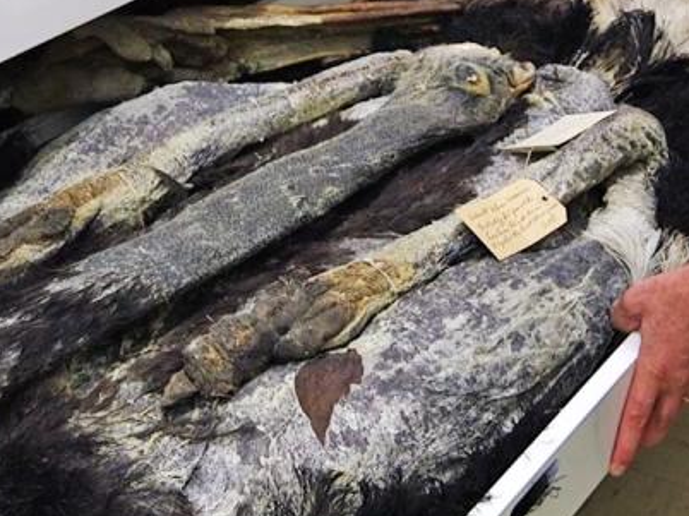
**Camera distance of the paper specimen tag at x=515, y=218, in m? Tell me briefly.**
2.0 metres, roughly.

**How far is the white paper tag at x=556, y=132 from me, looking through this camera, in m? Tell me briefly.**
It's roughly 2.1 metres from the lens.

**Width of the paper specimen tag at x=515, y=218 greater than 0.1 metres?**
No

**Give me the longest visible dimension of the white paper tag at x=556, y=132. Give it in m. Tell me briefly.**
Around 0.1 metres long.

